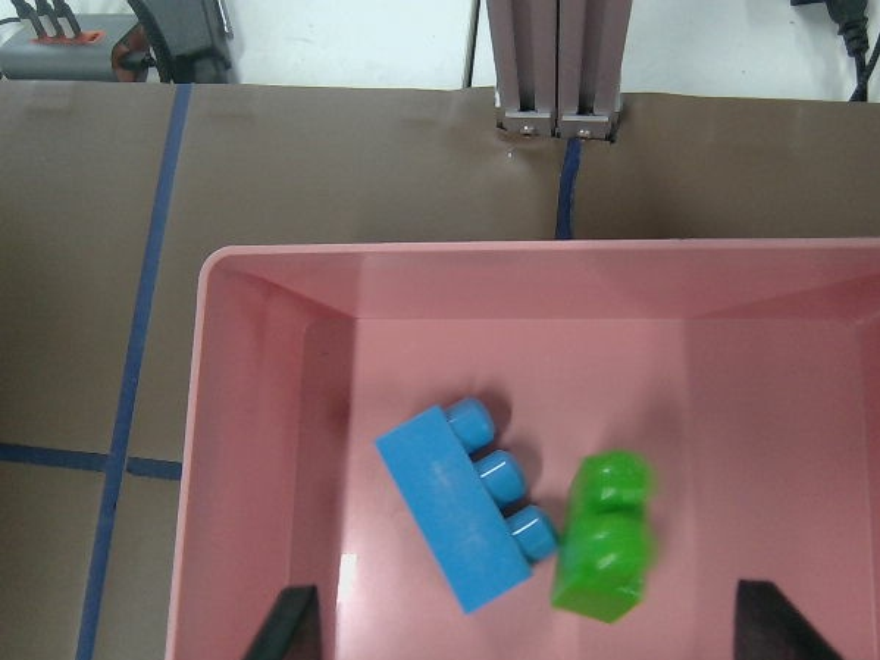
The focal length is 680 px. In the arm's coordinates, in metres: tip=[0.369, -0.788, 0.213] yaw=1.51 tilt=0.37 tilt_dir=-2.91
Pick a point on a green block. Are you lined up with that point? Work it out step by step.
Green block: pixel (601, 537)
Spot straight below the gripper: (541, 556)
Offset right in the picture ≈ 0.028 m
Offset up in the picture ≈ 0.010 m
Picture right, in the arm's axes = (cos(yaw), sin(yaw)) = (cos(1.51), sin(1.51)) = (0.061, 0.998)
Picture up, in the arm's axes = (-sin(yaw), cos(yaw)) = (-0.998, 0.061)
Move = offset right · picture right + offset up · picture up = 0.028 · (0.061, 0.998) + 0.010 · (-0.998, 0.061) = (-0.008, 0.029) m
Goal = tip + move = (0.369, -0.788) + (-0.008, 0.029) = (0.361, -0.759) m
Distance to move = √((-0.008)² + 0.029²) = 0.030 m
Lined up (within 0.02 m)? 0.030 ≥ 0.02, so no
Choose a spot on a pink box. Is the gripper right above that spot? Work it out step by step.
Pink box: pixel (249, 472)
Spot straight below the gripper: (541, 556)
Offset right in the picture ≈ -0.139 m
Offset up in the picture ≈ 0.043 m
Picture right, in the arm's axes = (cos(yaw), sin(yaw)) = (cos(1.51), sin(1.51)) = (0.061, 0.998)
Picture up, in the arm's axes = (-sin(yaw), cos(yaw)) = (-0.998, 0.061)
Move = offset right · picture right + offset up · picture up = -0.139 · (0.061, 0.998) + 0.043 · (-0.998, 0.061) = (-0.051, -0.136) m
Goal = tip + move = (0.369, -0.788) + (-0.051, -0.136) = (0.318, -0.924) m
Distance to move = √((-0.051)² + (-0.136)²) = 0.145 m
Lined up (within 0.02 m)? 0.145 ≥ 0.02, so no
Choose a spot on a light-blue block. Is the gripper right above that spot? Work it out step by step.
Light-blue block: pixel (462, 509)
Spot straight below the gripper: (541, 556)
Offset right in the picture ≈ -0.037 m
Offset up in the picture ≈ 0.023 m
Picture right, in the arm's axes = (cos(yaw), sin(yaw)) = (cos(1.51), sin(1.51)) = (0.061, 0.998)
Picture up, in the arm's axes = (-sin(yaw), cos(yaw)) = (-0.998, 0.061)
Move = offset right · picture right + offset up · picture up = -0.037 · (0.061, 0.998) + 0.023 · (-0.998, 0.061) = (-0.025, -0.036) m
Goal = tip + move = (0.369, -0.788) + (-0.025, -0.036) = (0.344, -0.824) m
Distance to move = √((-0.025)² + (-0.036)²) = 0.044 m
Lined up (within 0.02 m)? 0.044 ≥ 0.02, so no
